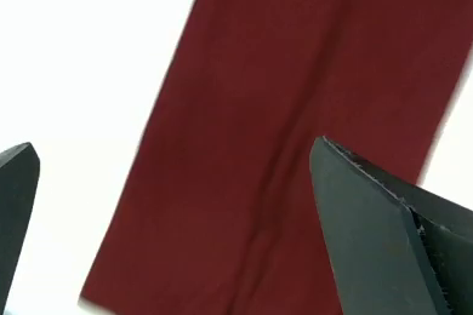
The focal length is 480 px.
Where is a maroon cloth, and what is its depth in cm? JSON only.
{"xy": [335, 19], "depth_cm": 36.9}
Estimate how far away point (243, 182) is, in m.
0.382
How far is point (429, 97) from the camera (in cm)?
34.1
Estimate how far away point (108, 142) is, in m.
0.434
